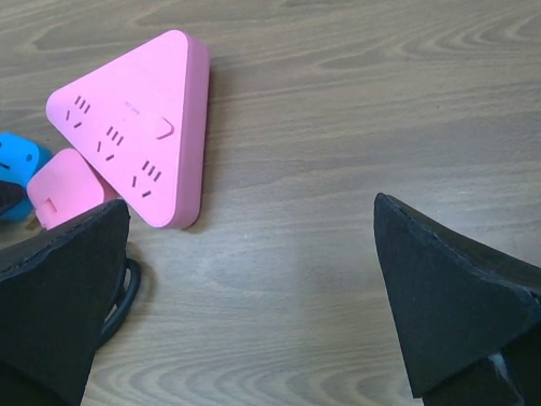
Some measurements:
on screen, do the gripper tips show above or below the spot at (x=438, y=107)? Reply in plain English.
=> The gripper tips appear below the spot at (x=438, y=107) in the picture.
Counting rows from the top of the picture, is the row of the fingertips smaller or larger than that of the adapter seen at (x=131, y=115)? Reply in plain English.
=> The row number is larger for the fingertips.
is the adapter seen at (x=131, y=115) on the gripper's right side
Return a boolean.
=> False
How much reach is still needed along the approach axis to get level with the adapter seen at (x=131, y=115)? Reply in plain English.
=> 12.9 cm in the pointing direction.
